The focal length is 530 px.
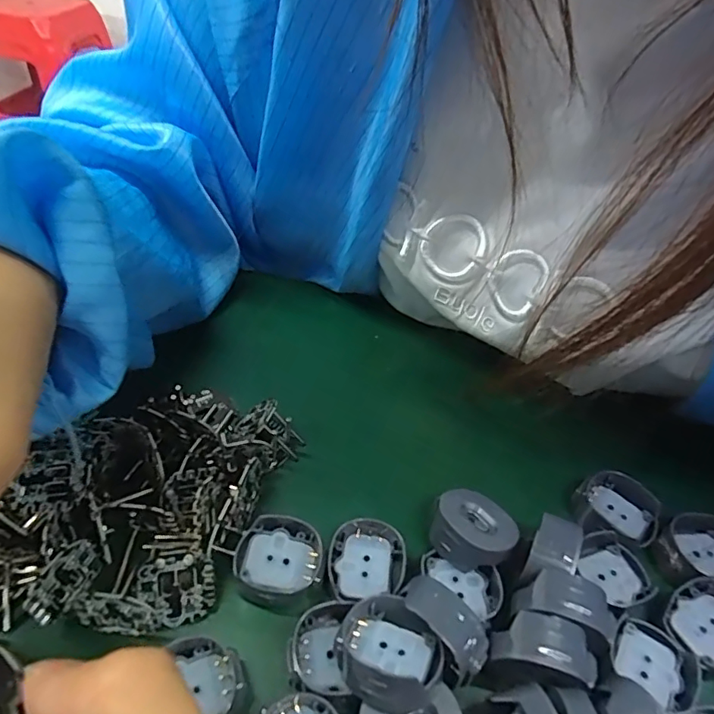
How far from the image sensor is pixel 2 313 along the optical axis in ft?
0.39

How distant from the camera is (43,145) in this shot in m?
0.13

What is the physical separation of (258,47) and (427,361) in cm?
15.2

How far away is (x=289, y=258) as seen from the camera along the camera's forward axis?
297mm

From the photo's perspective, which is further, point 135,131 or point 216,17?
point 135,131

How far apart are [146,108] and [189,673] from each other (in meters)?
0.24

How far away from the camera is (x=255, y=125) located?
0.24m

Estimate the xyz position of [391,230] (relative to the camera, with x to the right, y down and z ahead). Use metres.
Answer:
(0.015, -0.056, 0.233)

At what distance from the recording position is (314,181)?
0.799ft

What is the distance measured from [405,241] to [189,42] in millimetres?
127

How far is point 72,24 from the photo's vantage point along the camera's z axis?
160.0 cm

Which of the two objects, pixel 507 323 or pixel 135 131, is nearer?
pixel 507 323

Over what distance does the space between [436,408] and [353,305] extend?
72 millimetres

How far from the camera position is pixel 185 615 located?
163 millimetres

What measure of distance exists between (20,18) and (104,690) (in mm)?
2023

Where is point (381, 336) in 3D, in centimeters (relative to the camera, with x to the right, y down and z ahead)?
(1.3, -1.0, 27.0)

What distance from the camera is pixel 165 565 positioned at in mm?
162

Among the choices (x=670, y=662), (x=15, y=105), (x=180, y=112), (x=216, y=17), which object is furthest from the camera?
(x=15, y=105)

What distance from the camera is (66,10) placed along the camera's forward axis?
1.58 metres

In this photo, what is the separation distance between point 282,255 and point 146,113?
3.70 inches

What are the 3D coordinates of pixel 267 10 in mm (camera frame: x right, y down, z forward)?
(-34, -131, 200)

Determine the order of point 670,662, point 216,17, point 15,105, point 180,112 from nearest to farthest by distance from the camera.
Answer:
1. point 670,662
2. point 216,17
3. point 180,112
4. point 15,105
